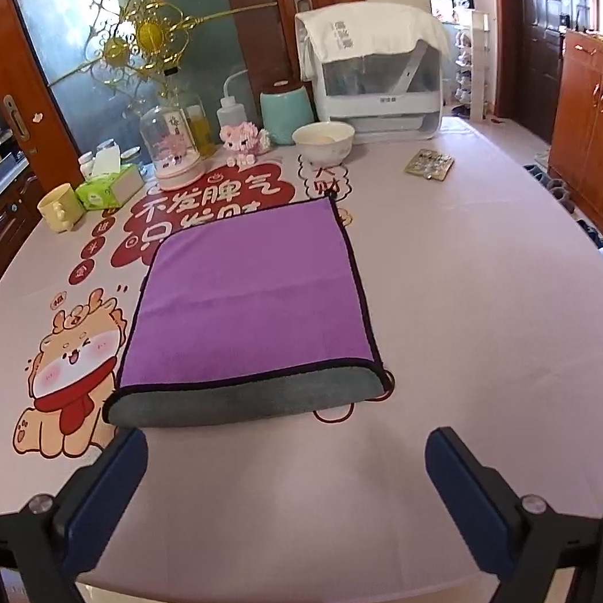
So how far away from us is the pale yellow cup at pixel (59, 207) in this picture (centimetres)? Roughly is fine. About 61 cm
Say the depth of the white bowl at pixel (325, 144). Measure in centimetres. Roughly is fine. About 55 cm
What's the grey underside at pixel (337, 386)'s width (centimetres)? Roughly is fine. About 4 cm
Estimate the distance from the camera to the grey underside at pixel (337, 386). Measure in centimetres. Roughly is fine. About 32 cm
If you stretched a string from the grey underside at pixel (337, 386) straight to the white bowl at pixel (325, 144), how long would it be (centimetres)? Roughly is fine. About 43 cm
